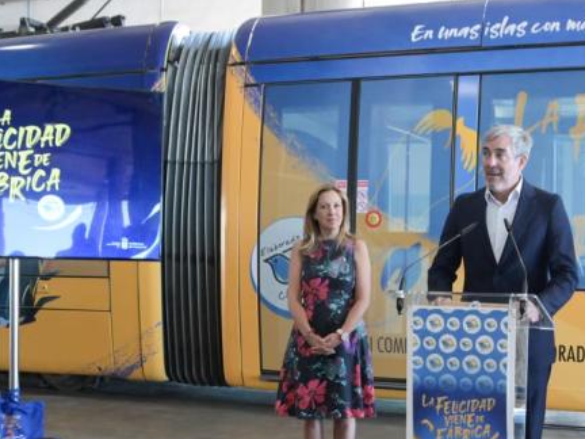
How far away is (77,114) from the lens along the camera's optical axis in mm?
5567

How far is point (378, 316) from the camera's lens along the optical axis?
24.0 feet

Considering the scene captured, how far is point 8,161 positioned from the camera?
558 centimetres

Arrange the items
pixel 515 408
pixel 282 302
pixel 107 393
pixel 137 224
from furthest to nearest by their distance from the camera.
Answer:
pixel 107 393 > pixel 282 302 > pixel 137 224 > pixel 515 408

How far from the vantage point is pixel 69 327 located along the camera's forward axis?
8.35 m

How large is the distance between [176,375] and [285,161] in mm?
1894

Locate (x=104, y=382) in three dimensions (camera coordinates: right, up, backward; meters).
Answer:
(-1.66, -1.45, -9.10)

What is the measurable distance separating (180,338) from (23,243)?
8.40 feet

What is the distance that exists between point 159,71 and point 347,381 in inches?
155

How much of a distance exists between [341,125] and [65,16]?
13.8 feet

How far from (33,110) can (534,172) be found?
10.9 ft

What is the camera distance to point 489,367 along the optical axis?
3.71 m

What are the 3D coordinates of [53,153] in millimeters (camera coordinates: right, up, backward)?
(-1277, 351, -5548)

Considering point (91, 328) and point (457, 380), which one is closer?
point (457, 380)

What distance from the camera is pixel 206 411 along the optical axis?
807cm

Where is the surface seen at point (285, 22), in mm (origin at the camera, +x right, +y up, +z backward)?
(-54, 1502, -7796)

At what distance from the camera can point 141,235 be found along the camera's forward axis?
559 centimetres

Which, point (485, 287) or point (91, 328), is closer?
point (485, 287)

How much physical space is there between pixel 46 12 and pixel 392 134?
1759cm

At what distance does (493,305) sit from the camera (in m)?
3.71

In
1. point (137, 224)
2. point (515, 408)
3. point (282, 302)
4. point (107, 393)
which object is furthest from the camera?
point (107, 393)

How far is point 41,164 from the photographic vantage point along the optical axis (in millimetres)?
5548

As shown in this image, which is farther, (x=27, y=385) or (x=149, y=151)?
(x=27, y=385)
